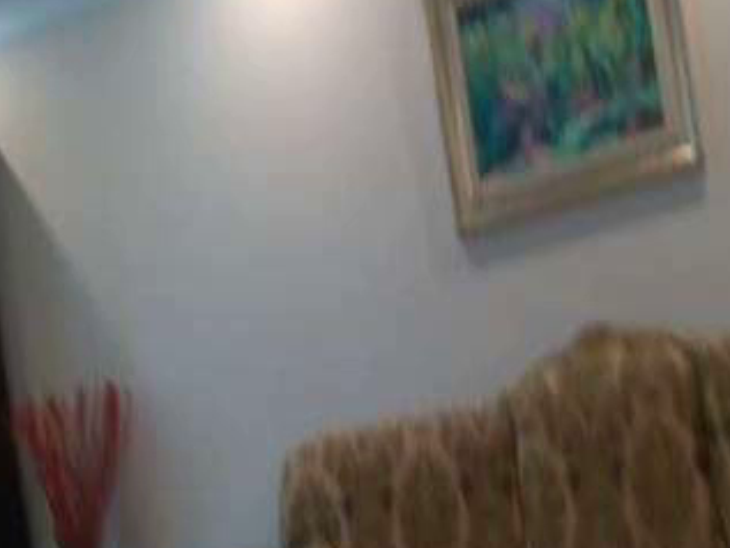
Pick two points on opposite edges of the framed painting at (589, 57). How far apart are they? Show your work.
Physical size ≈ 77.4 cm
Endpoints: (437, 82), (683, 42)
Size in the image = √((683 − 437)² + (82 − 42)²) = 249 px
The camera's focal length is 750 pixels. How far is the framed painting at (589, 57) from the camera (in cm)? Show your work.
Distance = focal length × physical size ÷ size in the image = 750 × 77.4 ÷ 249 = 233.1 cm
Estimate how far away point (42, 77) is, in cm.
281.5
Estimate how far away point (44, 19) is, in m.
2.817
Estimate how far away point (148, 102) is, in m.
2.711
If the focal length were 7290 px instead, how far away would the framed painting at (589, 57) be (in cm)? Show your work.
Distance = focal length × physical size ÷ size in the image = 7290 × 77.4 ÷ 249 = 2266.0 cm
